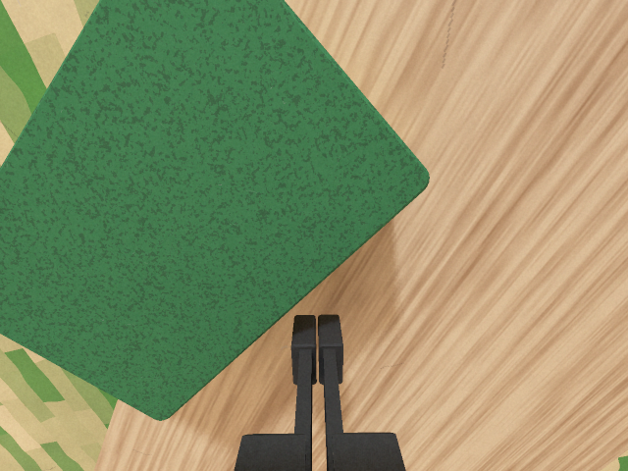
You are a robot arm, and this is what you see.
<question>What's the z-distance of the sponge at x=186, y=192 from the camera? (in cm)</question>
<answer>6.3</answer>
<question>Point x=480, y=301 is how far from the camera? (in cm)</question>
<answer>11.6</answer>
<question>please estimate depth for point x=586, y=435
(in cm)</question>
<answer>14.7</answer>
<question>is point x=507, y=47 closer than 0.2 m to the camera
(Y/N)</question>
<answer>Y</answer>
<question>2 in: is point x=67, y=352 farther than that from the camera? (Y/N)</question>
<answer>Y</answer>
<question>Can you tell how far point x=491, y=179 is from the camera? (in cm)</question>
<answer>9.8</answer>
